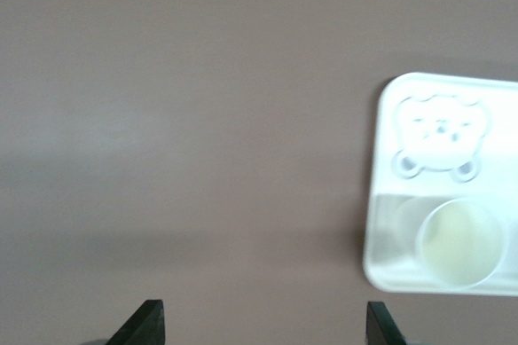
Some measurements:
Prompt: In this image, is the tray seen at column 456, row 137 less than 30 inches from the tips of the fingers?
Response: yes

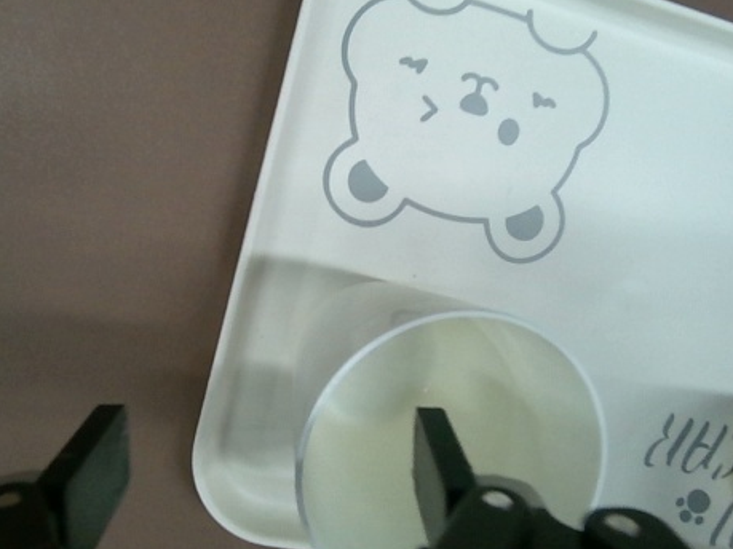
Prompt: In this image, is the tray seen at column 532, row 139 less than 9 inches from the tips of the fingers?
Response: yes

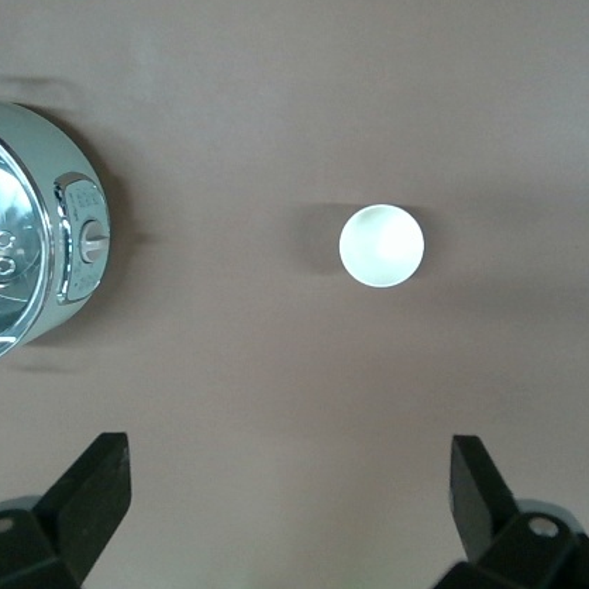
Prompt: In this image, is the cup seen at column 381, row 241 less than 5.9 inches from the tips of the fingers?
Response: no

